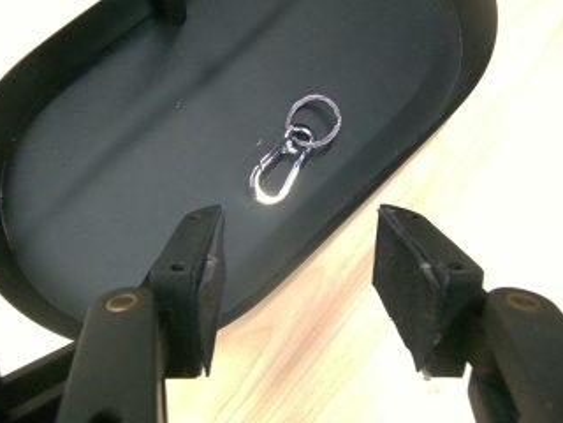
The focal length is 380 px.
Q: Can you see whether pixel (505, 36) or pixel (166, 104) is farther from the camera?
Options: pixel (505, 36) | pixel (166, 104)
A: pixel (505, 36)
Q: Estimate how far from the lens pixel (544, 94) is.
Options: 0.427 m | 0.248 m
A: 0.248 m
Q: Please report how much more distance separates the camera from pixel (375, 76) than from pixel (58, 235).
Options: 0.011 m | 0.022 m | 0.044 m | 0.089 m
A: 0.044 m
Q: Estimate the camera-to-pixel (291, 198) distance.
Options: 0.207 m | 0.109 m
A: 0.207 m
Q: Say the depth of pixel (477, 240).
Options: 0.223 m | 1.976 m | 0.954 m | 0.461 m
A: 0.223 m
